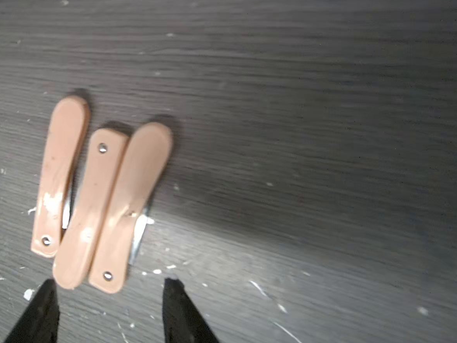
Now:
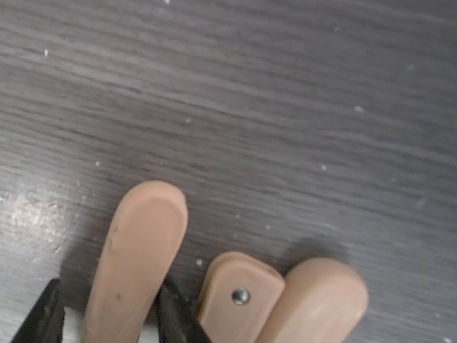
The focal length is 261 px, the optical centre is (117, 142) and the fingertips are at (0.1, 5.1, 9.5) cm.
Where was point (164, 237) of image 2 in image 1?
[72, 124]
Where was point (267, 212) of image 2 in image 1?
[131, 106]
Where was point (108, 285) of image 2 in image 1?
[48, 153]
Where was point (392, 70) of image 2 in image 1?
[183, 8]
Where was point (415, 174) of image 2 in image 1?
[213, 67]
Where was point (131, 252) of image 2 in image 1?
[58, 134]
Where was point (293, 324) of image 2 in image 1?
[128, 161]
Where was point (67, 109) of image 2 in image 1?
[30, 67]
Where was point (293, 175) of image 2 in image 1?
[142, 81]
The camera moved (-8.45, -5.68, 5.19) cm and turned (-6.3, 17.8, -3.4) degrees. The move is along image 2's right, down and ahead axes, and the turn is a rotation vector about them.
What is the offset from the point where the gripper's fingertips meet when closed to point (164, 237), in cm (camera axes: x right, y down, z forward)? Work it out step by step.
Match in image 1: (72, 124)
Lens distortion: small
Corrected for the turn = (72, 124) rotated by (6.3, -17.8, 3.4) degrees = (-19, 85)
Disparity in x = -19 − 164 = -183 px
Pixels from centre = -19 − 117 = -136 px
Depth = (focal length × move right − pixels from centre × move ahead) / disparity = (261 × (-8.45) − (-136) × 5.19) / (-183) = (-2205.45 − (-705.84)) / (-183) = -1499.61 / (-183) = 8.2 cm
Right of the camera ≈ 1.5 cm
Down from the camera ≈ 2.8 cm
From the fingertips = (right, down, depth) − fingertips = (1.5, 2.8, 8.2) − (0.1, 5.1, 9.5) = (1.4, -2.3, -1.3) cm
Between the fingers? no
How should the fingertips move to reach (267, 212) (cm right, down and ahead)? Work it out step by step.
Match in image 1: (131, 106)
Lens distortion: small
Corrected for the turn = (131, 106) rotated by (6.3, -17.8, 3.4) degrees = (51, 73)
Disparity in x = 51 − 267 = -216 px
Pixels from centre = 51 − 117 = -66 px
Depth = (focal length × move right − pixels from centre × move ahead) / disparity = (261 × (-8.45) − (-66) × 5.19) / (-216) = (-2205.45 − (-342.54)) / (-216) = -1862.91 / (-216) = 8.6 cm
Right of the camera = (x − centre x) × depth / focal length = (267 − 117) × 8.6 / 261 = 4.9 cm
Down from the camera = (y − centre y) × depth / focal length = (212 − 142) × 8.6 / 261 = 2.3 cm
From the fingertips = (right, down, depth) − fingertips = (4.9, 2.3, 8.6) − (0.1, 5.1, 9.5) = (4.8, -2.8, -0.9) cm
Between the fingers? no
